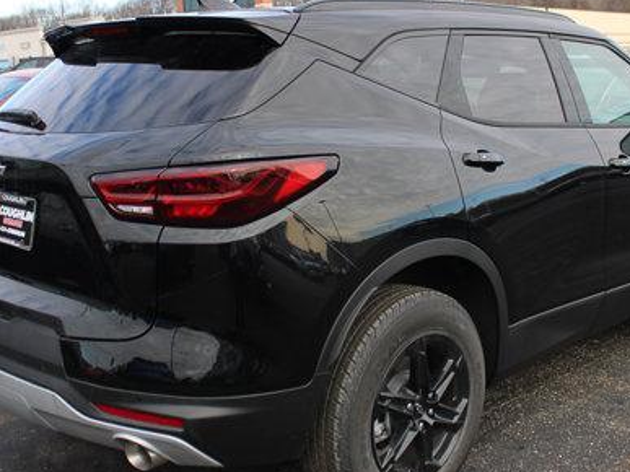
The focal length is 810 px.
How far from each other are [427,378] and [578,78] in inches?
64.6

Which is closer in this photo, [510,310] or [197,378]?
[197,378]

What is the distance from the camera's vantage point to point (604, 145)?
11.6 ft

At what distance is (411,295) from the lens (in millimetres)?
2727

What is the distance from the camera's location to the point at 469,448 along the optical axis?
304cm

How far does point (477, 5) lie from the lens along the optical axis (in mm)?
3484

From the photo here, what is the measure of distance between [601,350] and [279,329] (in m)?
2.68

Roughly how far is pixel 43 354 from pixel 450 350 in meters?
1.37

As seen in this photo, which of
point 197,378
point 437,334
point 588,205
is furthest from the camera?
point 588,205

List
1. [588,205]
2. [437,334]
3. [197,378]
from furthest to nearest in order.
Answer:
[588,205] → [437,334] → [197,378]

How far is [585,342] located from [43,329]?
313 centimetres

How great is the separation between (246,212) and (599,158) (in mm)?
1861

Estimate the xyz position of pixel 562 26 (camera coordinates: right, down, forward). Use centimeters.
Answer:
(115, -98, 370)

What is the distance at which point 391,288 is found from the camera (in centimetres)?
275

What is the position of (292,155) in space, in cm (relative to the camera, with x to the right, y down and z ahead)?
(-7, -24, 241)

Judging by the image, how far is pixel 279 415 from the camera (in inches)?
96.2

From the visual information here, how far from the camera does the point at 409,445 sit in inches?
112

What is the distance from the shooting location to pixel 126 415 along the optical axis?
2.42m

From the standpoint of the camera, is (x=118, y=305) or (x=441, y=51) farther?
(x=441, y=51)

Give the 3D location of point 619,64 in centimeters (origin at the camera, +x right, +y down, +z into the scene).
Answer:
(152, -86, 395)

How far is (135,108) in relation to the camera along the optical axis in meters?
2.64

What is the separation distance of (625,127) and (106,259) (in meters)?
2.51

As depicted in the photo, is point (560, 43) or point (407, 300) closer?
point (407, 300)
